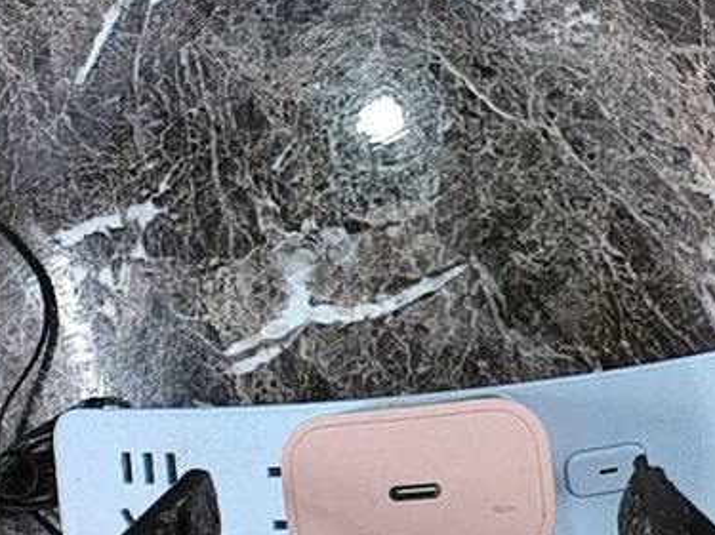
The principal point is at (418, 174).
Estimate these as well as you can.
<question>camera frame (x right, y down, z forward): where is the pink plug-in charger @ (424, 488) relative to the fingertip point, in inches?</question>
<answer>0.0, -0.1, 0.0</answer>
<question>Position of the long white power strip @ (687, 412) w.r.t. the fingertips, camera axes x right, y down, z forward, in inches.</question>
<answer>2.3, 0.0, 1.4</answer>
